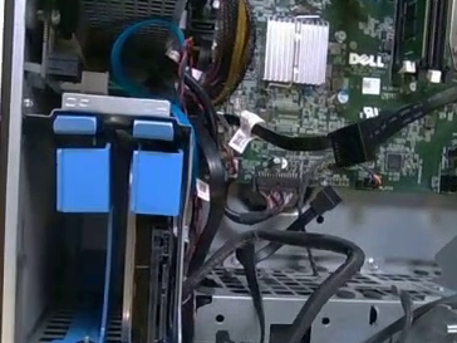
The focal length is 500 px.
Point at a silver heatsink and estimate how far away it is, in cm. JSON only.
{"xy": [295, 48], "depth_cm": 33.7}
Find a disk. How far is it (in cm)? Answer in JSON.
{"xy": [150, 278], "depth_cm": 21.4}
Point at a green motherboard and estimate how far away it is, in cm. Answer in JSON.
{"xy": [374, 34], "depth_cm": 35.0}
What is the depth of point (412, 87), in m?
0.349
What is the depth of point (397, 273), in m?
0.375
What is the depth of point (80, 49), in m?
0.250
